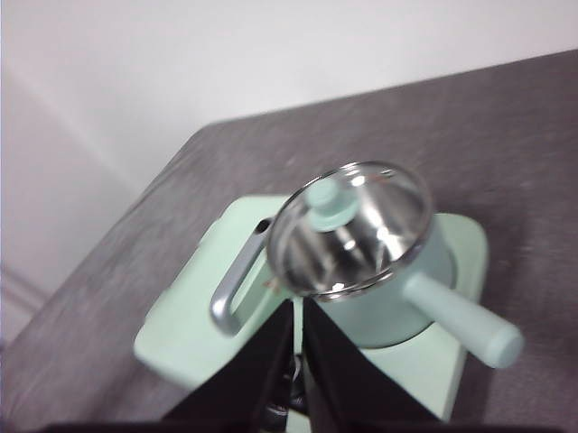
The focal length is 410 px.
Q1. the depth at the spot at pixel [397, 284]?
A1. approx. 31.6 cm

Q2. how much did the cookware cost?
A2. Can't tell from the photo

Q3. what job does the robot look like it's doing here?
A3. Handling a lidded pot

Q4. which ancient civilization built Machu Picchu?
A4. The Inca built Machu Picchu in the 15th century.

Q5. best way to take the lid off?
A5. Grip the knob, lift straight up

